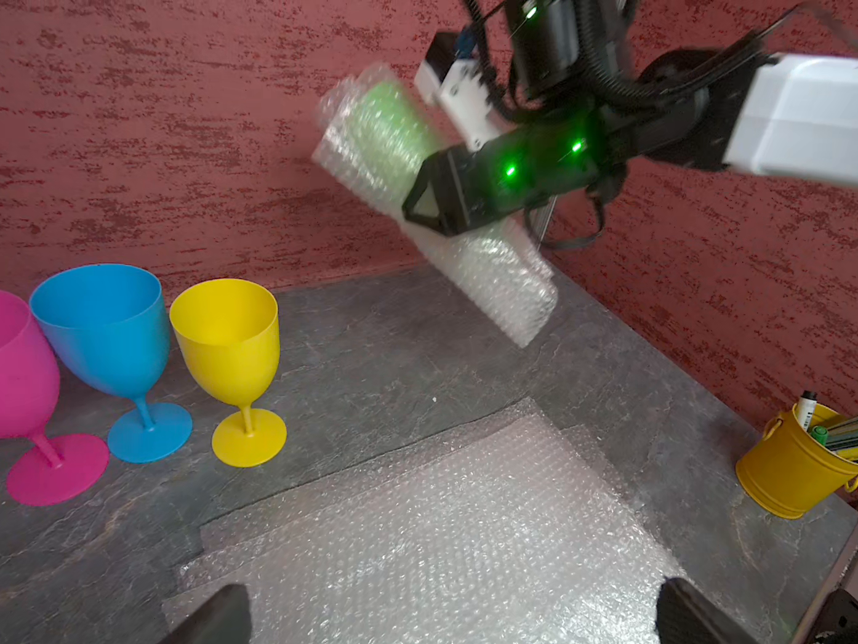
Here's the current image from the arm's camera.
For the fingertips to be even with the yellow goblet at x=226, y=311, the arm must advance 0.309 m.
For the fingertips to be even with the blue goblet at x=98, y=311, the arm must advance 0.287 m.
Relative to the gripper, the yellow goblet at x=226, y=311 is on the left.
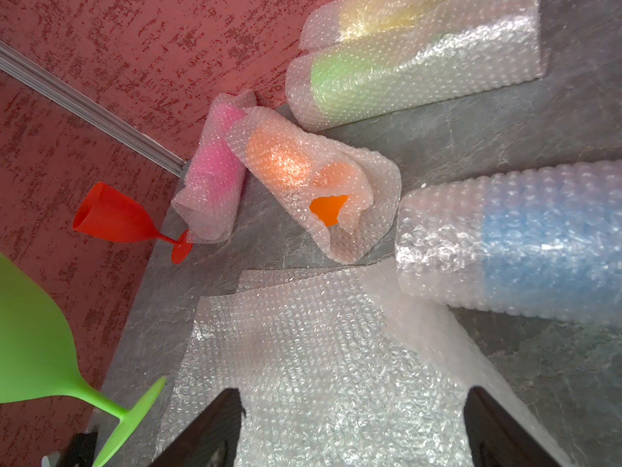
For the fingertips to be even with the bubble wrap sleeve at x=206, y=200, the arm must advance 0.370 m.
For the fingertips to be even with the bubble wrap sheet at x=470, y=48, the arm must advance 0.255 m.
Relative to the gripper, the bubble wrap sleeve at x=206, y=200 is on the left.
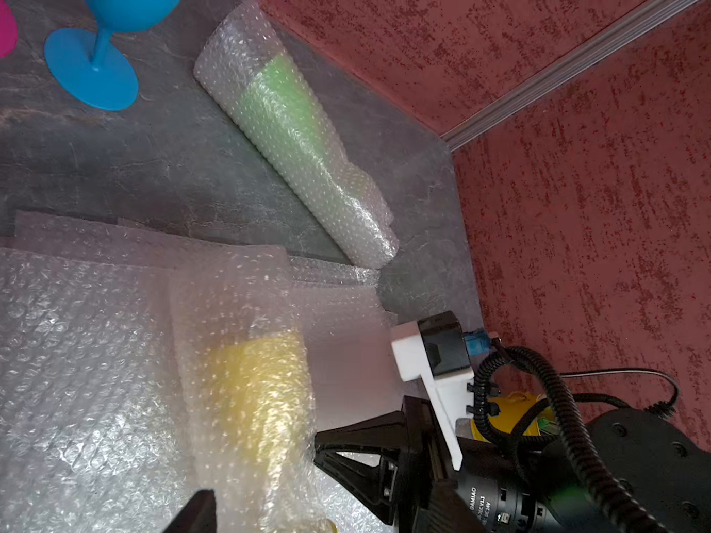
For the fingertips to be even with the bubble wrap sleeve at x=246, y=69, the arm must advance 0.363 m.
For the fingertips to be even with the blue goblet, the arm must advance 0.323 m.
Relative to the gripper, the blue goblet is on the left.
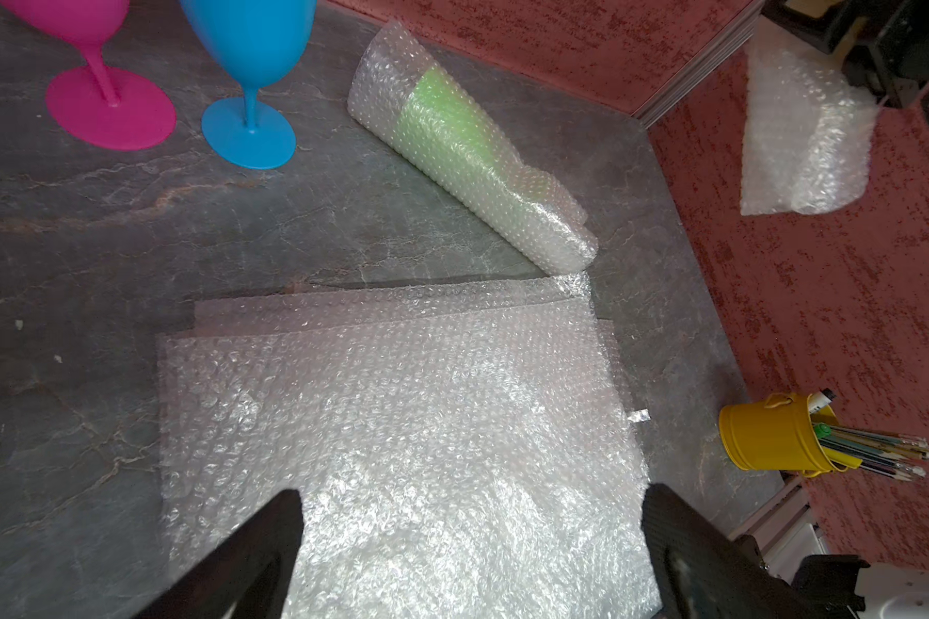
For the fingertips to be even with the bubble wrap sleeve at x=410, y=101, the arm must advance 0.326 m.
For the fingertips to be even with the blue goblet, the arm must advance 0.205 m.
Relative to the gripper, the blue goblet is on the left.
